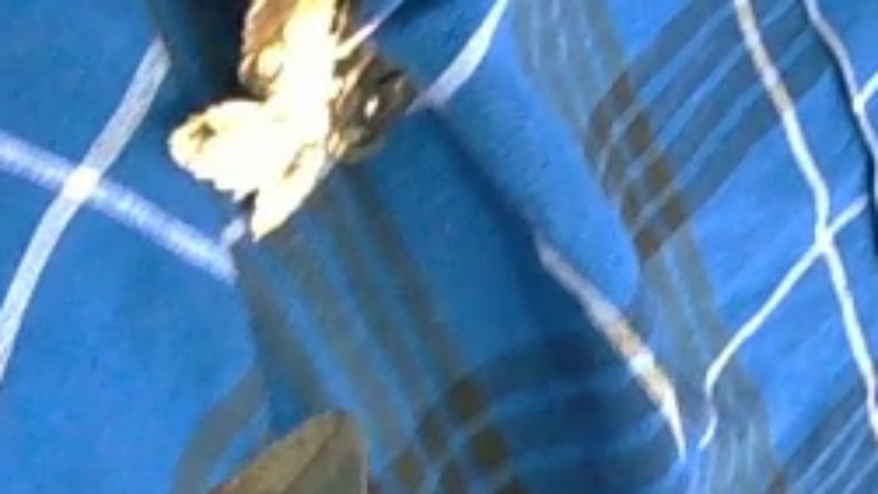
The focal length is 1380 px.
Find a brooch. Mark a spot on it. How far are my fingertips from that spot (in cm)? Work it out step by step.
Where the fingertips would meet: pixel (627, 444), depth: about 14.9 cm
Brooch: pixel (288, 85), depth: about 18.7 cm
Ahead = object depth - fingertip depth = 18.7 - 14.9 = 3.8 cm
Right of the fingertips: about -4.7 cm
Down from the fingertips: about -4.4 cm
Straight-line distance = sqrt(ahead^2 + right^2 + down^2) = sqrt(3.8^2 + (-4.7)^2 + (-4.4)^2) = 7.5 cm
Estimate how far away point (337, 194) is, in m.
0.204
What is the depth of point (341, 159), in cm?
20.1
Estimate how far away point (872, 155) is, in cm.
32.3
